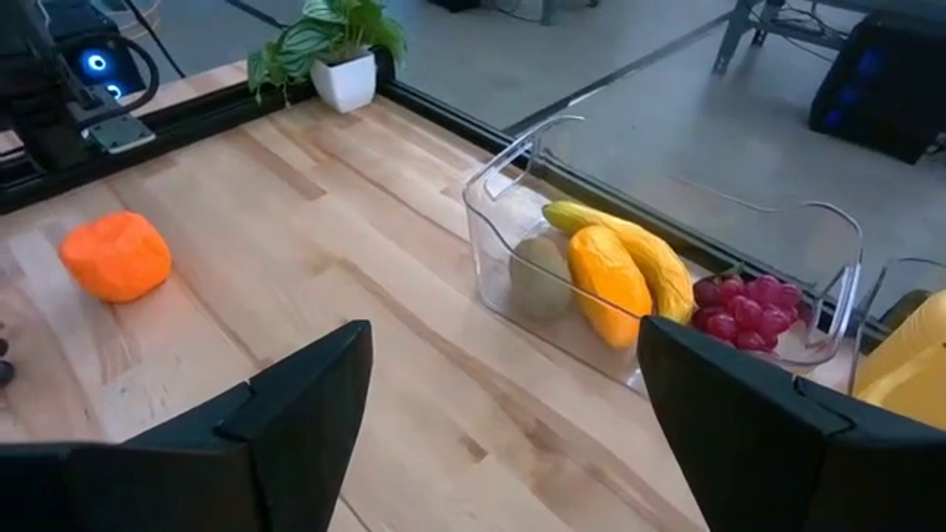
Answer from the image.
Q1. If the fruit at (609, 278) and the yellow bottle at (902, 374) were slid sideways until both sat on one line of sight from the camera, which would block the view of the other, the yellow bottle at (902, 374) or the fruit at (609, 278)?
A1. The yellow bottle

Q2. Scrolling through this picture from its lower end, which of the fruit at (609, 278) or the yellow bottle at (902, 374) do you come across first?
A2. The yellow bottle

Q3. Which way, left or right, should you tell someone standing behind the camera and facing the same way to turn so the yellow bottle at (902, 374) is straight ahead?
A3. Right

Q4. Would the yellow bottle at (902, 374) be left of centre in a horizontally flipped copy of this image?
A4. Yes

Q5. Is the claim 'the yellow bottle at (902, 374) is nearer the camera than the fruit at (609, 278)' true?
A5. Yes

